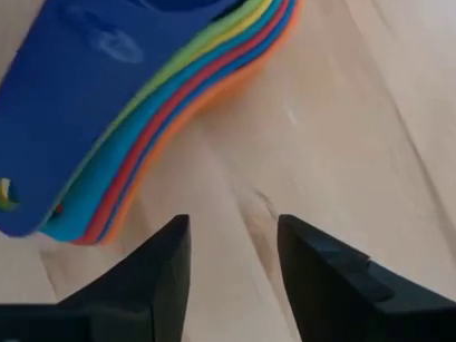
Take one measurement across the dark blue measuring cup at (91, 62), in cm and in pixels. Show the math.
Actual span: about 3.7 cm
Edges: (38, 15), (131, 98)
Apparent span = sqrt((131 - 38)^2 + (98 - 15)^2) = 125 px
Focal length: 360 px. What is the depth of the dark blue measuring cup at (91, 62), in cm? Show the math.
Distance from the camera = focal length * actual span / apparent span = 360 * 3.7 / 125 = 10.7 cm
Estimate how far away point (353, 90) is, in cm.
18.1
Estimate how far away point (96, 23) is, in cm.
10.8
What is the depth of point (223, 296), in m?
0.166
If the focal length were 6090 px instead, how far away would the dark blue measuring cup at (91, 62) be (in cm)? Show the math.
Distance from the camera = focal length * actual span / apparent span = 6090 * 3.7 / 125 = 180.3 cm
